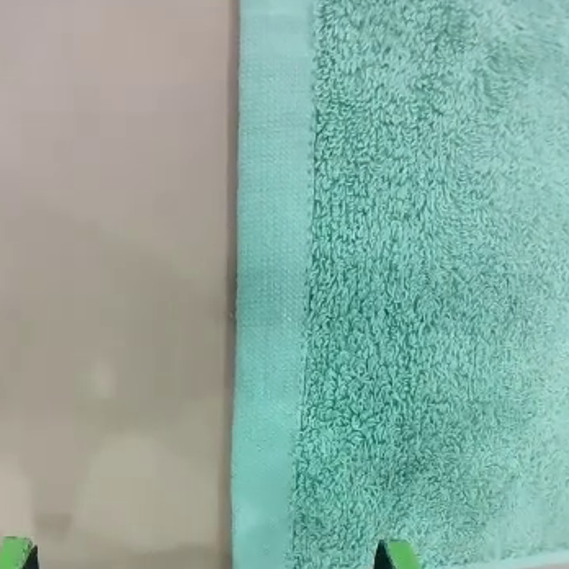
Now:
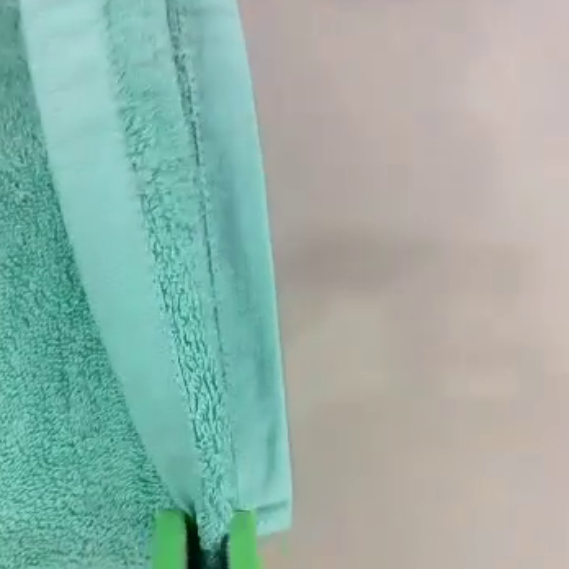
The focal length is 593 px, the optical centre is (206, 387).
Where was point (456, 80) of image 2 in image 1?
out of view
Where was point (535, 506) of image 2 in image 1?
out of view
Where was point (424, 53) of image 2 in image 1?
out of view
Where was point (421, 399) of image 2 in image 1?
out of view
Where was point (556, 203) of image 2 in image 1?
out of view
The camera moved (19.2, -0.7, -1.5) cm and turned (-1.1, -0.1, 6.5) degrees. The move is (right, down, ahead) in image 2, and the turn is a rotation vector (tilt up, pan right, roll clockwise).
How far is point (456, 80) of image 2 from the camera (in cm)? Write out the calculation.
In image 1: out of view, so can't triangulate
Depth by eye ≈ 17.0 cm
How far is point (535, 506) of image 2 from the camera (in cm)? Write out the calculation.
In image 1: out of view, so can't triangulate
Depth by eye ≈ 22.9 cm
